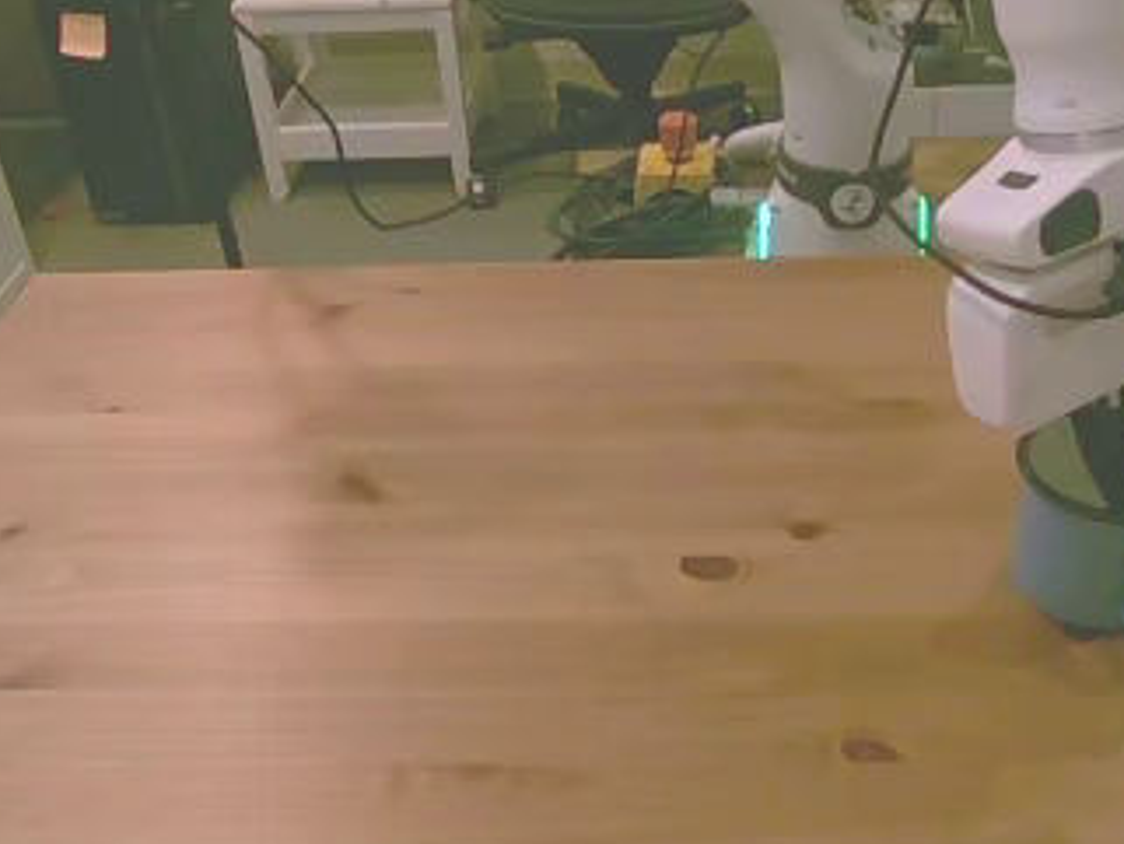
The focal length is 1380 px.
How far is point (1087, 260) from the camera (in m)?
0.602
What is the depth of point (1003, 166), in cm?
63.2
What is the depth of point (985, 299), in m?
0.605
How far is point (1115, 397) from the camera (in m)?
0.649
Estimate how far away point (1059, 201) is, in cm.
58.5
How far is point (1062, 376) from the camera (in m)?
0.625
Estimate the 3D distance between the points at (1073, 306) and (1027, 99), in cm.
9.4
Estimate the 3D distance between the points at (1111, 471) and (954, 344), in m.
0.113
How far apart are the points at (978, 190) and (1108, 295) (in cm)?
7.6
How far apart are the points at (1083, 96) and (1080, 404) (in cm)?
15.4
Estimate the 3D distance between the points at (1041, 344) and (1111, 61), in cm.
12.6
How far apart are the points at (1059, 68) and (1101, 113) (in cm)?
2.6
